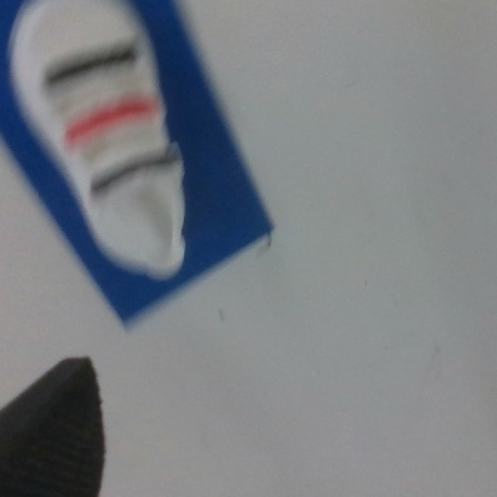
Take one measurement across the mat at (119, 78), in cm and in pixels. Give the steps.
Physical span ≈ 9.8 cm
Edge pixels: (7, 147), (189, 36)
Span in the image = √((189 - 7)² + (147 - 36)²) = 213 px
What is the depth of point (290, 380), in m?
0.457
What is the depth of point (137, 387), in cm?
38.7
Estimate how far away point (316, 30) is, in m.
0.360
